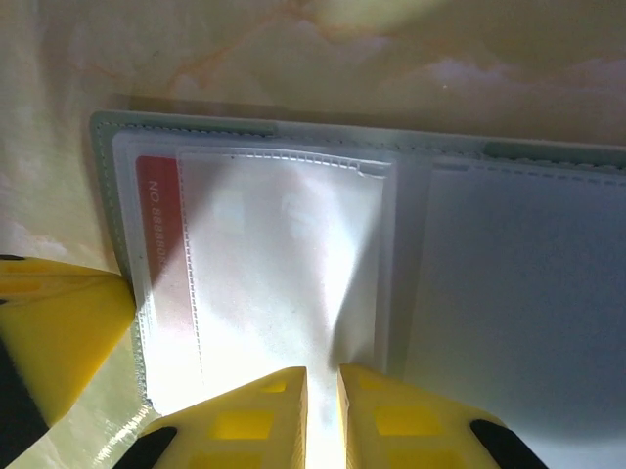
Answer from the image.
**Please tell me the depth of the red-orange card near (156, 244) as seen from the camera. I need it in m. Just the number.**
0.104

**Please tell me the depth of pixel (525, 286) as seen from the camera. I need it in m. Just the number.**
0.071

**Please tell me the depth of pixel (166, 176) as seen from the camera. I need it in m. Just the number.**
0.095

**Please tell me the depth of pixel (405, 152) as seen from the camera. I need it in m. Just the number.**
0.074

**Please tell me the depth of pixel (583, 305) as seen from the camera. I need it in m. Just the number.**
0.068

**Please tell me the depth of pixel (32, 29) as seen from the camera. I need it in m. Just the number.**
0.114

